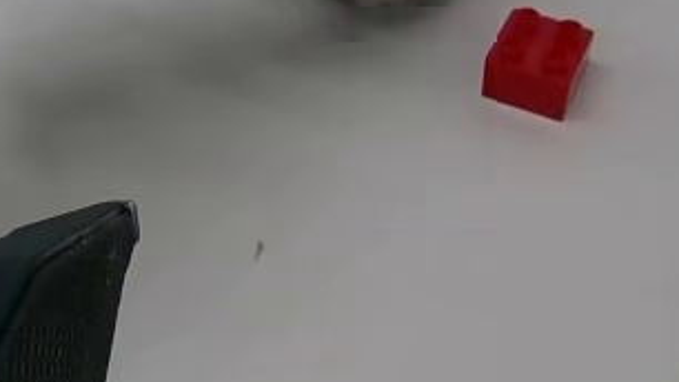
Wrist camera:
Find the true width of the block.
3.3 cm

distance from camera to the block?
30.4 cm

